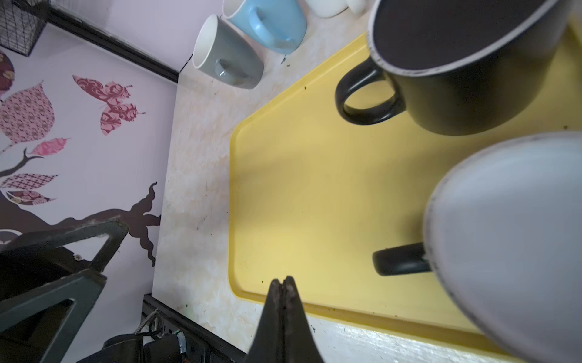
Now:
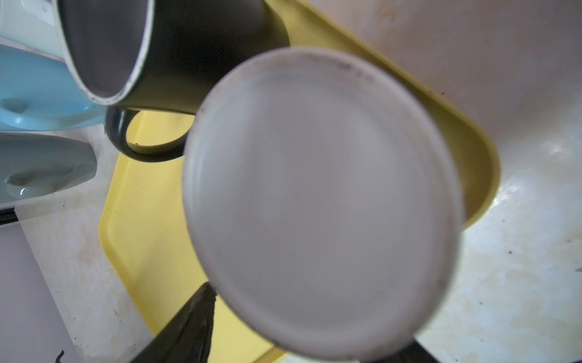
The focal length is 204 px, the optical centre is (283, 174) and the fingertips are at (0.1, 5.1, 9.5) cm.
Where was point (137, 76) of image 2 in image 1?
[444, 71]
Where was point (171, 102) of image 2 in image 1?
[414, 93]
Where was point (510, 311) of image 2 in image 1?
out of view
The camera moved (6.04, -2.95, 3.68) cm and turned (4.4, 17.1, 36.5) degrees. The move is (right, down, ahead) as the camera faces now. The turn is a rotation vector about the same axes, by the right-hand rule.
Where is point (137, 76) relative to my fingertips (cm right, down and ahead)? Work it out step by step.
Match in image 1: (444, 71)
Lens distortion: small
Corrected for the turn = (444, 71) rotated by (-4.4, -17.1, -36.5) degrees = (292, 53)
Disparity in x = 292 - 137 = 155 px
Pixels from centre = 292 - 283 = 9 px
Depth = (focal length · move right - pixels from centre · move ahead) / disparity = (204 · 6.04 - 9 · 3.68) / 155 = (1232.16 - 33.12) / 155 = 1199.04 / 155 = 7.7 cm
Right of the camera ≈ -5.6 cm
Down from the camera ≈ -3.5 cm
Offset = (right, down, depth) - fingertips = (-5.6, -3.5, 7.7) - (0.1, 5.1, 9.5) = (-5.7, -8.6, -1.8) cm
Between the fingers? no
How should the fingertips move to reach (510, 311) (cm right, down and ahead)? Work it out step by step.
Match in image 1: out of view, so can't triangulate
Estimated depth ≈ 11.1 cm
Right of the camera ≈ 12.4 cm
Down from the camera ≈ 7.0 cm
Offset = (right, down, depth) - fingertips = (12.4, 7.0, 11.1) - (0.1, 5.1, 9.5) = (12.3, 1.9, 1.6) cm
Between the fingers? no
